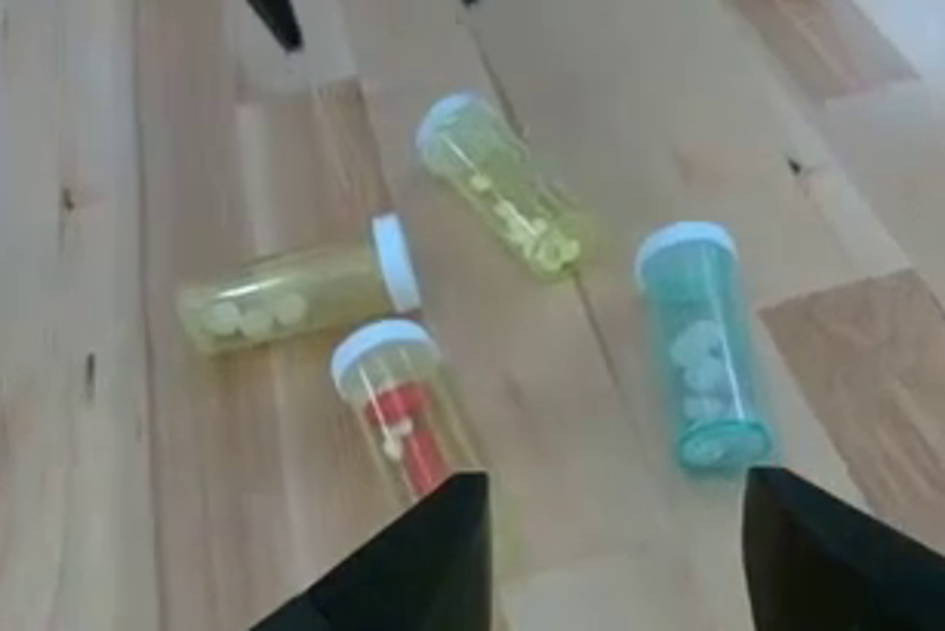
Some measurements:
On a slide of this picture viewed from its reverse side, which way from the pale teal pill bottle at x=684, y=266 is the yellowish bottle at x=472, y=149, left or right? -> Right.
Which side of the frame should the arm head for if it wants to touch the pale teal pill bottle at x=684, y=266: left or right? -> Right.
